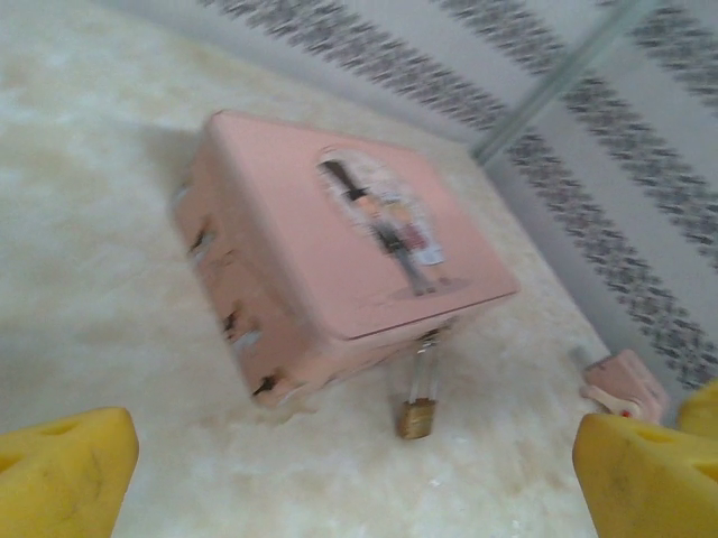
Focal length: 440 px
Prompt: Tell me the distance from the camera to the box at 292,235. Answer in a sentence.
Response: It's about 25.1 centimeters away.

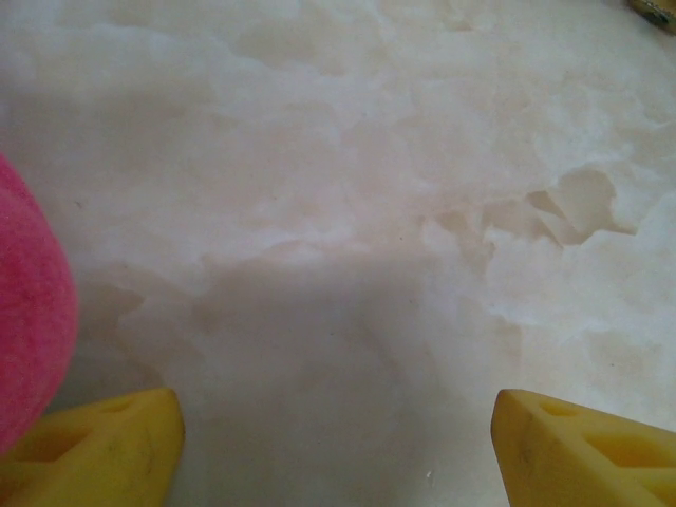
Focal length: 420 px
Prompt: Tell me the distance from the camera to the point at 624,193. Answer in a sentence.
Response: It's about 15.2 centimeters away.

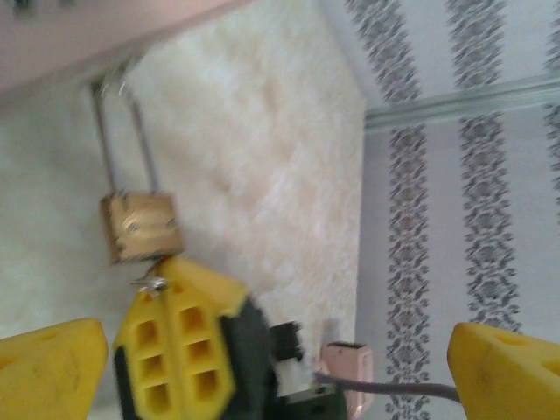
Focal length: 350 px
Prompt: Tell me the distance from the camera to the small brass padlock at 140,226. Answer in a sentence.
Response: It's about 13.2 centimeters away.

